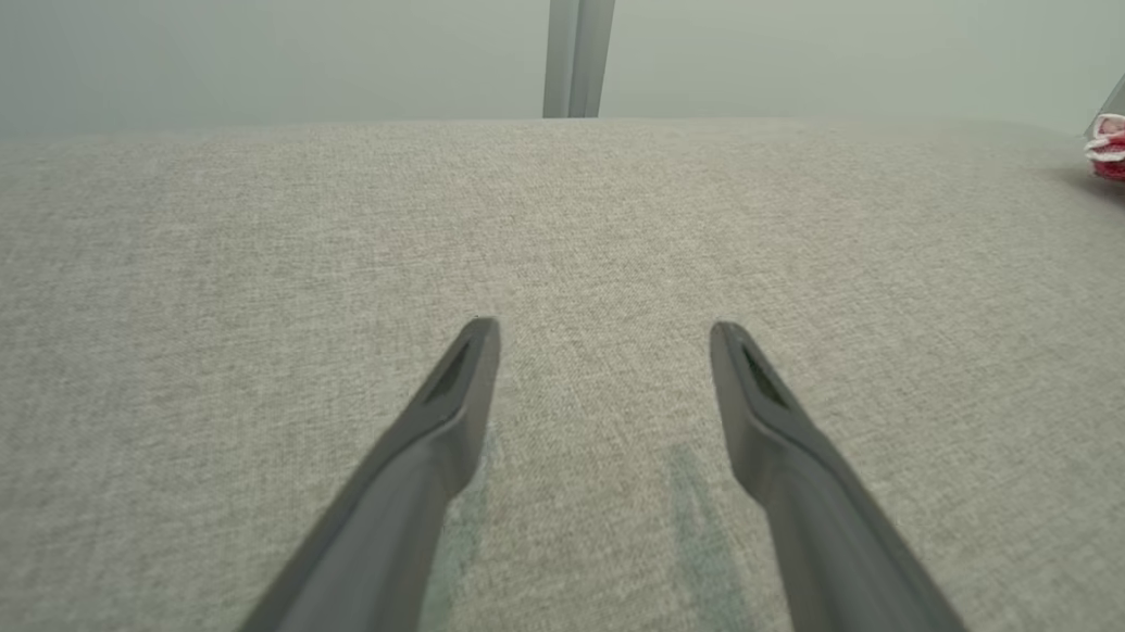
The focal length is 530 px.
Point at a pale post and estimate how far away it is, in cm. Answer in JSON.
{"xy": [584, 23], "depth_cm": 57.0}
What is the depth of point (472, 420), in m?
0.083
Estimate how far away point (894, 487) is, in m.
0.124
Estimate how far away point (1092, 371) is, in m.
0.168
